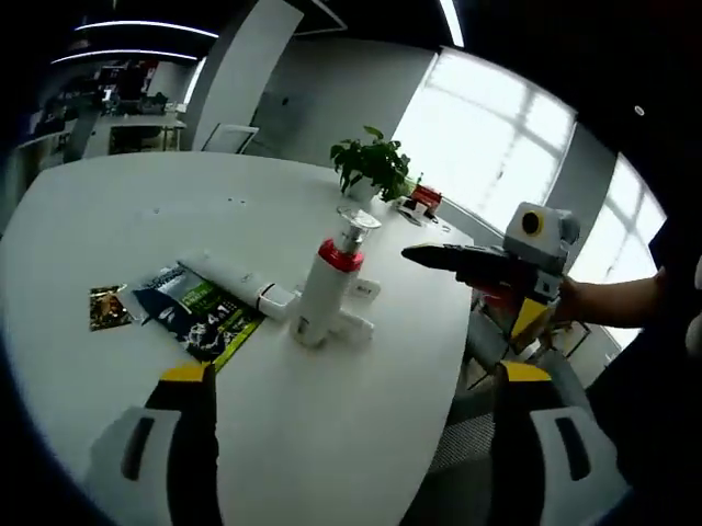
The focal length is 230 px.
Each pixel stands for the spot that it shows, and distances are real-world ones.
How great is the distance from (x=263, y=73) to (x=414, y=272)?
2.957 metres

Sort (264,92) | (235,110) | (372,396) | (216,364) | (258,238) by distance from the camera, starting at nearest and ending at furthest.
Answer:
(216,364), (372,396), (258,238), (235,110), (264,92)

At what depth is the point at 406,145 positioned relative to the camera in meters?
2.264

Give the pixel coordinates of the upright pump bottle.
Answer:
(330, 276)

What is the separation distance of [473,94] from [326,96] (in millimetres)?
1797

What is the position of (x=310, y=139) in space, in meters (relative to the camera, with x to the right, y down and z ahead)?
(-0.576, -1.581, 2.660)

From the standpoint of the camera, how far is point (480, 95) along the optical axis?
1711mm

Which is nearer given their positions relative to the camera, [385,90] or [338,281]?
[338,281]

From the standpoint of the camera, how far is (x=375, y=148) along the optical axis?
89.1 centimetres

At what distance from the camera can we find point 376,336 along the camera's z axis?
327 mm

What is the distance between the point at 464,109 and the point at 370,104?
3.548 feet

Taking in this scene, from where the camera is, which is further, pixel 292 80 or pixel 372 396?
pixel 292 80

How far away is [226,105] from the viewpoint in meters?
1.896

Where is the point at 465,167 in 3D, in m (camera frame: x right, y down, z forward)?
(1.131, -0.974, 2.043)

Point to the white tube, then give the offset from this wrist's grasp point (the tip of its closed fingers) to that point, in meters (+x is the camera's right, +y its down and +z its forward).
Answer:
[244, 285], offset (-0.136, -0.021, 0.139)

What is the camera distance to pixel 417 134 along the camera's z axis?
7.129ft

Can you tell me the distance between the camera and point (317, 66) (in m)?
2.323

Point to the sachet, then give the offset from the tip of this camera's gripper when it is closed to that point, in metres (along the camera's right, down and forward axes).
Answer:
(199, 310), offset (-0.180, 0.007, 0.097)

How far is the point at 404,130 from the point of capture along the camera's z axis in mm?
2226

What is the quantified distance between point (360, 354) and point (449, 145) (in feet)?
7.961
